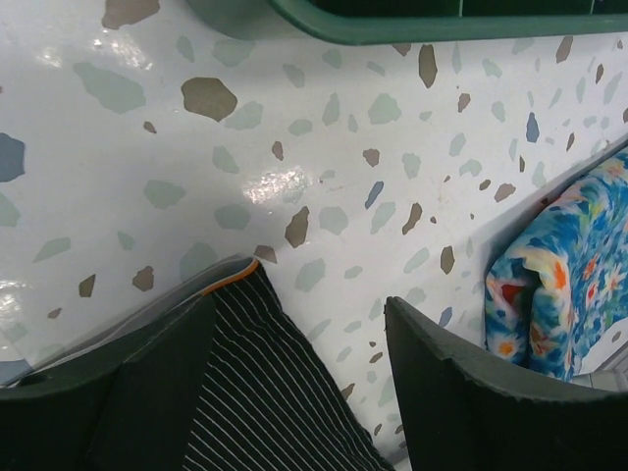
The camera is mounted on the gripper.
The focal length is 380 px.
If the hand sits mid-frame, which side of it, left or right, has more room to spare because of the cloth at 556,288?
Left.

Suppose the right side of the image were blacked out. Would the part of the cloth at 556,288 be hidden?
Yes.

